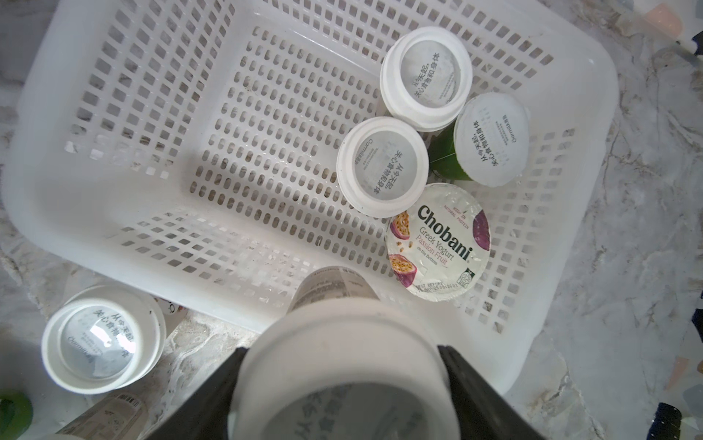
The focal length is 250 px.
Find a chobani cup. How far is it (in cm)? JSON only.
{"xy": [438, 237], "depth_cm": 21.5}
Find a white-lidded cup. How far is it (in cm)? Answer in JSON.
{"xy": [426, 68], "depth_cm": 19.7}
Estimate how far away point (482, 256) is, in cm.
21.7
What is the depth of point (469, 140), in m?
0.20
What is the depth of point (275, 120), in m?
0.25
